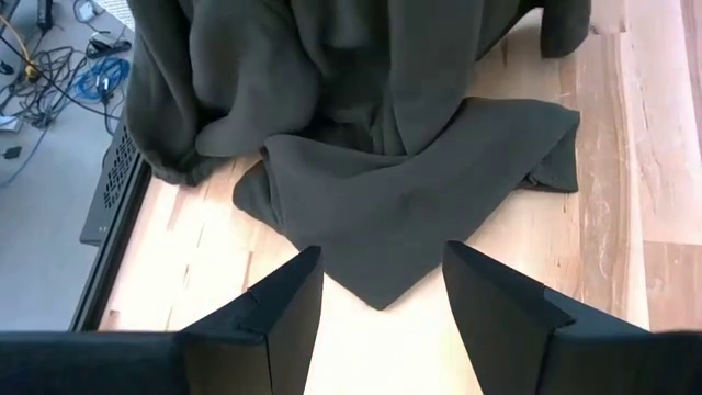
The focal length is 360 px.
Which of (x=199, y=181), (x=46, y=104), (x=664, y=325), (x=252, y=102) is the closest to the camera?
(x=664, y=325)

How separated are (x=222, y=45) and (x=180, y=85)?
2.67 inches

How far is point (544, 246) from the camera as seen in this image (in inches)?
11.98

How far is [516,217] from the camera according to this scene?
31.9 centimetres

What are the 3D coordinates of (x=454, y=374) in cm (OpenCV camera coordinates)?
(8.3, 14.3, 29.0)

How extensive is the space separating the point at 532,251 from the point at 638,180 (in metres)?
0.11

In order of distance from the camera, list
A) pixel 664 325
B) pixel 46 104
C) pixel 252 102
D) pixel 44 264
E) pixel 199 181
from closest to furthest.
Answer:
pixel 664 325 < pixel 252 102 < pixel 199 181 < pixel 44 264 < pixel 46 104

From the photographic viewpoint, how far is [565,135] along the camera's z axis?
0.32 meters

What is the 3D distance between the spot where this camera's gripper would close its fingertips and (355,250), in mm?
230

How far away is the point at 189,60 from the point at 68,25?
8.405 ft

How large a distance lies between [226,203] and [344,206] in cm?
16.3

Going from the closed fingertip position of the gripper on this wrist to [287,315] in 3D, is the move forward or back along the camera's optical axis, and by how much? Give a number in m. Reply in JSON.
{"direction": "back", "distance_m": 0.042}

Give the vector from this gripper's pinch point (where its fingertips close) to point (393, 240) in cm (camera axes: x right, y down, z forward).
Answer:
(2.6, 1.8, 22.1)

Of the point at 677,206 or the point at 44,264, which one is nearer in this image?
the point at 677,206

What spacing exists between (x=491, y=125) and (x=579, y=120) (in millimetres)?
83

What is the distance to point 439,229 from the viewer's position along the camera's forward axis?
32.2cm

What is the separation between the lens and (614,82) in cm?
33.3

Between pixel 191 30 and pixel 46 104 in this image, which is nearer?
pixel 191 30

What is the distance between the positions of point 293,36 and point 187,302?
0.30 metres

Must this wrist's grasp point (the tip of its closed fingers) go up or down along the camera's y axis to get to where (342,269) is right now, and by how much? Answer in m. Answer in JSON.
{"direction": "down", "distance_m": 0.046}

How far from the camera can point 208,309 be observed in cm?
37.8

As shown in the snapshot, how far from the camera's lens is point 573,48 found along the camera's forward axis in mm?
346

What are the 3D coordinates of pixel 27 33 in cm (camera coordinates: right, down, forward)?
(-207.0, -106.4, 223.9)

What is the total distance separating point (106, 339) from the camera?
3.4 centimetres

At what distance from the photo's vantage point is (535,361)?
0.06 m

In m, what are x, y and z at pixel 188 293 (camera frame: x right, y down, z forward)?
(-0.184, 0.103, 0.392)
